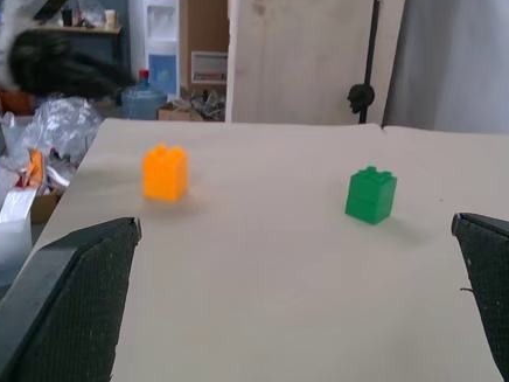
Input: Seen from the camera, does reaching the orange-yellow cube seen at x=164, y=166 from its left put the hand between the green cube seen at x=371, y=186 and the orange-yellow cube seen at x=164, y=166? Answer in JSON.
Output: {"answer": "no"}
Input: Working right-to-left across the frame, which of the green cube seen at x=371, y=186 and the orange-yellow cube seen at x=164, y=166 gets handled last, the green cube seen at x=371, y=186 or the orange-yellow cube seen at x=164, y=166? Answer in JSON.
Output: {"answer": "the orange-yellow cube"}
